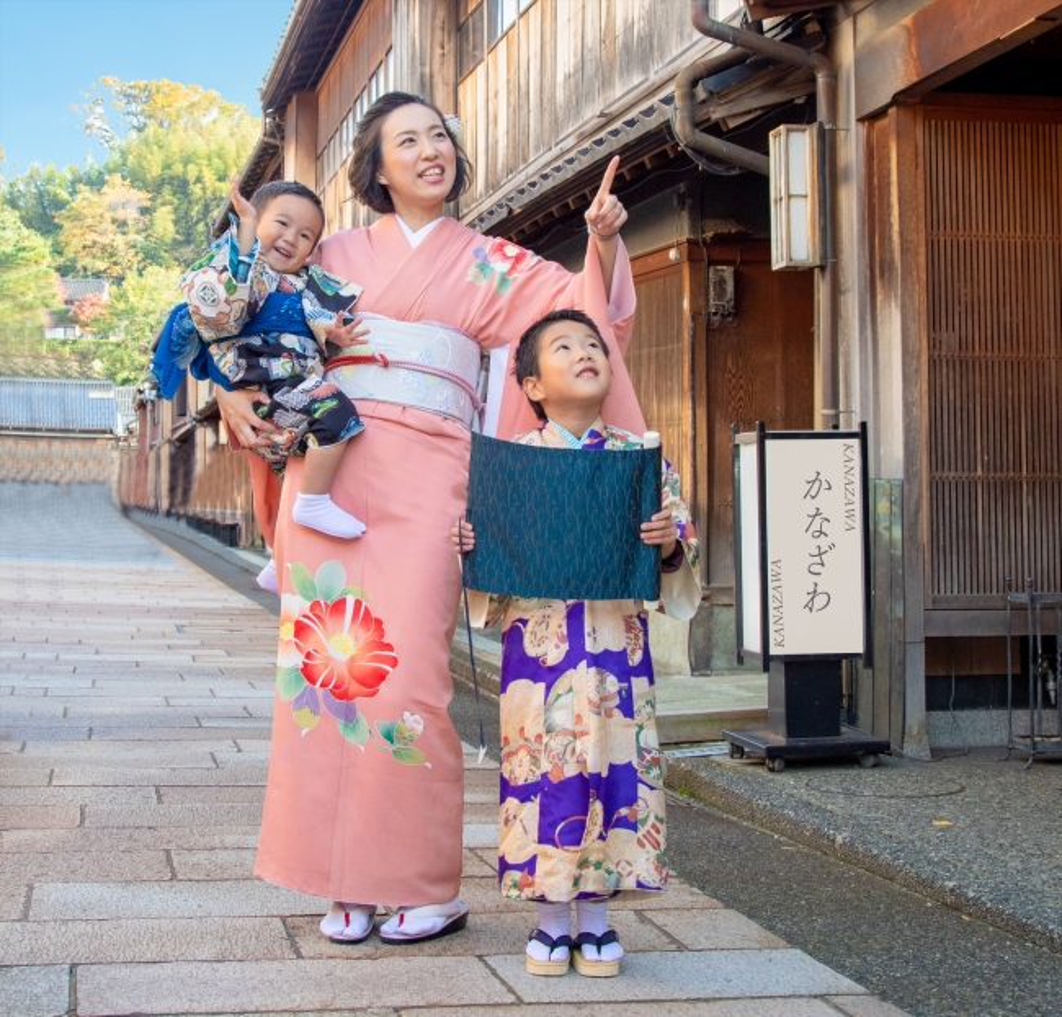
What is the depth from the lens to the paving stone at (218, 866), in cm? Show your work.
Opposite edges: (173, 865), (254, 863)
Physical size parallel to the image plane ≈ 27.4 cm
Apparent size = √((254 - 173)² + (865 - 863)²) = 81 px
Focal length ≈ 1410 px
Distance = focal length × physical size / apparent size = 1410 × 27.4 / 81 = 477.0 cm
